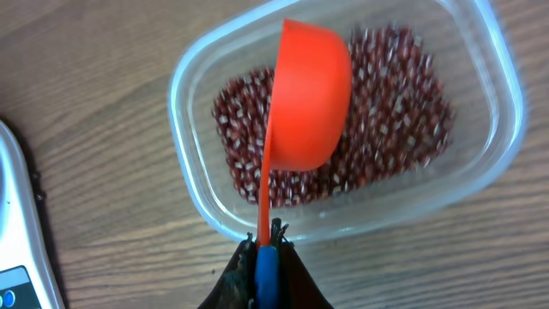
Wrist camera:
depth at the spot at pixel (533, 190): 177 mm
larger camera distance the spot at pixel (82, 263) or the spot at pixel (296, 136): The spot at pixel (82, 263)
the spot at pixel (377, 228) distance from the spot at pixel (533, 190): 100 mm
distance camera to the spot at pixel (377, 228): 195 mm
